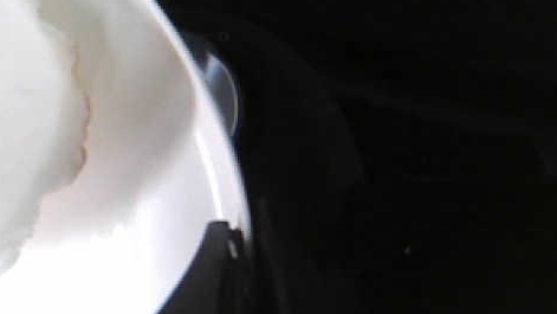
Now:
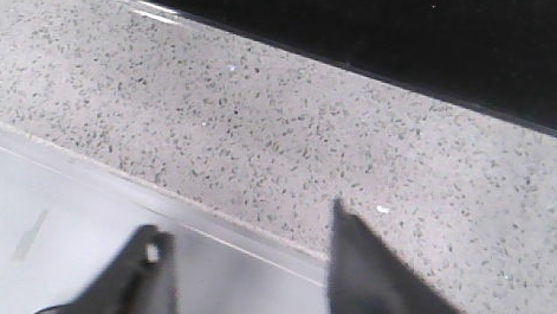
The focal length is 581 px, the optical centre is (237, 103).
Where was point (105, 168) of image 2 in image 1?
out of view
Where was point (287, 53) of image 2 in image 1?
out of view
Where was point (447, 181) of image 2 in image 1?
out of view
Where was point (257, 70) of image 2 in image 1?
out of view
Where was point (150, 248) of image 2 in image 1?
on the gripper
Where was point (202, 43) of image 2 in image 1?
out of view
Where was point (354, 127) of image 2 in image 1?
out of view
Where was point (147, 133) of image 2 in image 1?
out of view
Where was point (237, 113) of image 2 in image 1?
out of view
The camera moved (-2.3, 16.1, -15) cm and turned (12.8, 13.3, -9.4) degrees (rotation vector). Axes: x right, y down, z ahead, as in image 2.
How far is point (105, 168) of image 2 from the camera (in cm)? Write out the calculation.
In image 1: out of view, so can't triangulate
Estimated depth ≈ 27.3 cm
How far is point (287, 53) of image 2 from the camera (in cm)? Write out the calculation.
In image 1: out of view, so can't triangulate
Estimated depth ≈ 27.9 cm
